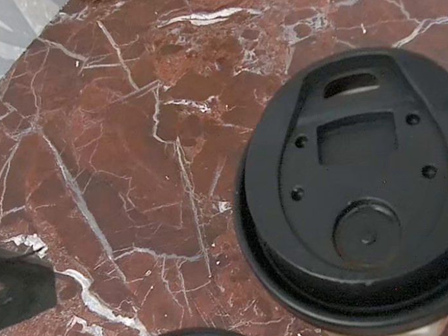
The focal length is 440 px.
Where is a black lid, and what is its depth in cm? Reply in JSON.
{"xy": [376, 181], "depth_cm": 12.7}
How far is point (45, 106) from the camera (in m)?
0.490
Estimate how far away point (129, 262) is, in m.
0.369
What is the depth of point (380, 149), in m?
0.133
